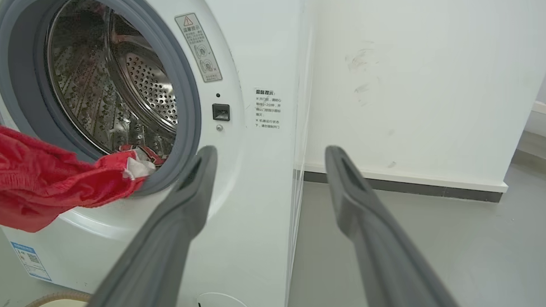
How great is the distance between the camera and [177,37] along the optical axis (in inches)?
12.46

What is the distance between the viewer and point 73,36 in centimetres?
48.4

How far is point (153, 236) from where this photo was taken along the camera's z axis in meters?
0.071

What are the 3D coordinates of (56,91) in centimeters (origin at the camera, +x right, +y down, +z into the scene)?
(-40.4, -11.6, 49.2)

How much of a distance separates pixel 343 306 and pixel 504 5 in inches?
34.17

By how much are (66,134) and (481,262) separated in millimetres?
1027

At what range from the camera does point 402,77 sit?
826mm

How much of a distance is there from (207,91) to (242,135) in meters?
0.070

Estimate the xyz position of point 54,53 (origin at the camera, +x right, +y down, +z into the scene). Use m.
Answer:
(-0.393, -0.180, 0.468)

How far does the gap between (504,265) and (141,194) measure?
0.905 metres

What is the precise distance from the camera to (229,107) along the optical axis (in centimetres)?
34.5

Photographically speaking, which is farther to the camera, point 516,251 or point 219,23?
point 516,251

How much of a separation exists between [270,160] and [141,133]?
0.361 m

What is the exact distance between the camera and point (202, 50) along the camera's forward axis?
317 mm

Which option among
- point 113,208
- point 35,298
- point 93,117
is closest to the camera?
point 113,208

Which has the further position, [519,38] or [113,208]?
[519,38]

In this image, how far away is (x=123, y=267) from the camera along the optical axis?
0.207 ft

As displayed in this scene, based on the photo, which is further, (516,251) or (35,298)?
(516,251)

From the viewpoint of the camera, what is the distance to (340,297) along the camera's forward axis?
652 millimetres

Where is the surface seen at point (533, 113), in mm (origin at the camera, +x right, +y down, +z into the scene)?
(1211, -186, 1252)

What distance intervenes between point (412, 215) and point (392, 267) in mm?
951

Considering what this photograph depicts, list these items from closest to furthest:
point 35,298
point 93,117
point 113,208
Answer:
point 113,208 < point 93,117 < point 35,298

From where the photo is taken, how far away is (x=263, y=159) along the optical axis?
351mm
